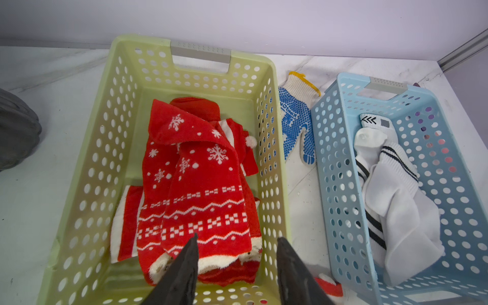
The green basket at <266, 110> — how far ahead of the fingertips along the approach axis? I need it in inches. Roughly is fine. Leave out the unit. 7
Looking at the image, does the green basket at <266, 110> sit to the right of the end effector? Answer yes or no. Yes.
